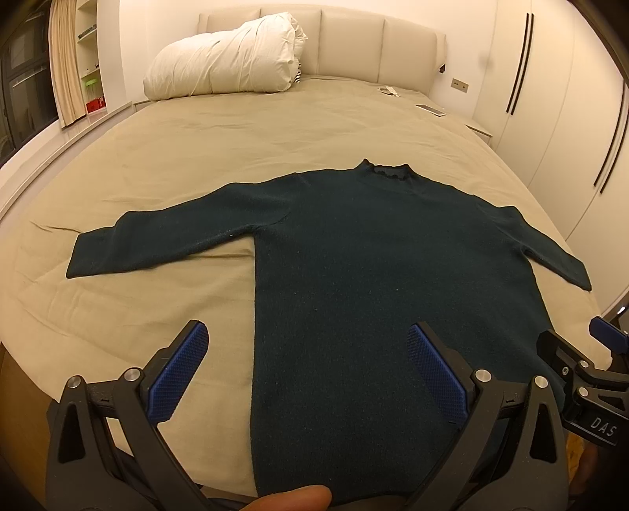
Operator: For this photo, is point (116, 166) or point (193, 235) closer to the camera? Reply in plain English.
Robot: point (193, 235)
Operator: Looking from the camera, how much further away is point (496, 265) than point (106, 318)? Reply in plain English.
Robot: By about 2.9 in.
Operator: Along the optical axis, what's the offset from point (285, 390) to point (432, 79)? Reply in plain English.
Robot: Approximately 46.0 in.
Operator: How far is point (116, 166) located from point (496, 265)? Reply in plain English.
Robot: The distance is about 36.8 in.
